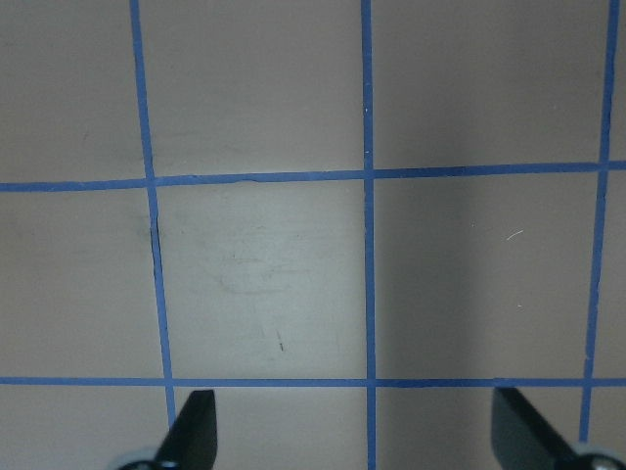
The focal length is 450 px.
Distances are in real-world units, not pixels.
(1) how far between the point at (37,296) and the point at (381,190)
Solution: ~42.1 centimetres
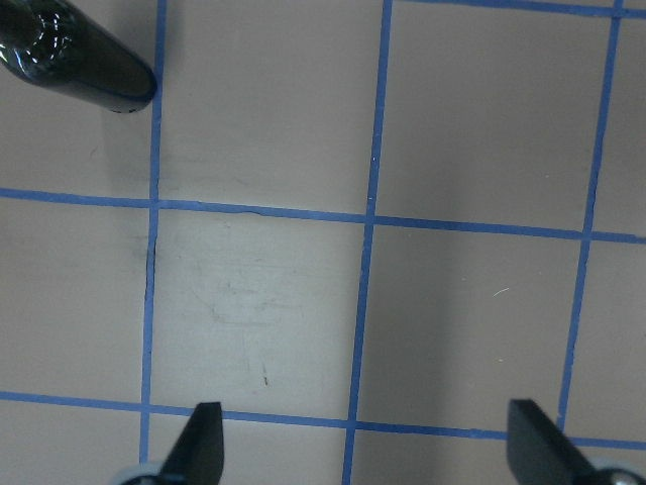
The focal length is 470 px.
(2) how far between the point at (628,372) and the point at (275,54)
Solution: ~53.3 centimetres
